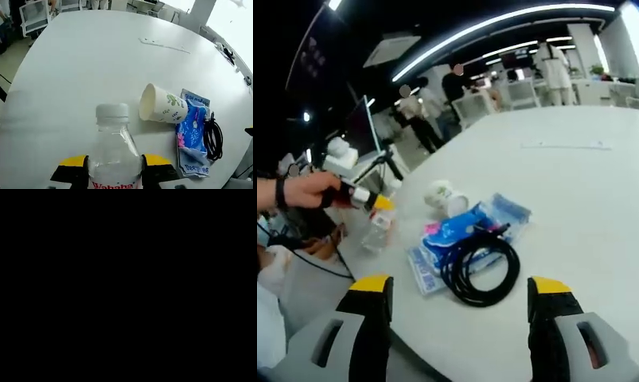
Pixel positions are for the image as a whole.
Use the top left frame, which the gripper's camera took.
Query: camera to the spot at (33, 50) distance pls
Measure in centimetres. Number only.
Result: 29.0
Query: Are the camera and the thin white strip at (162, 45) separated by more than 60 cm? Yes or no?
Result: No.
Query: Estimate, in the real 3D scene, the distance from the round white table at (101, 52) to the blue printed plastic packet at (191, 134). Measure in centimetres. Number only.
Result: 32.4
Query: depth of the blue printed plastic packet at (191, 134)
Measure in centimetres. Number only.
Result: 20.5
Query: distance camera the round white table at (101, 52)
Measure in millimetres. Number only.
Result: 324
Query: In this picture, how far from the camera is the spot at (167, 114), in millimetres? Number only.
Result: 181
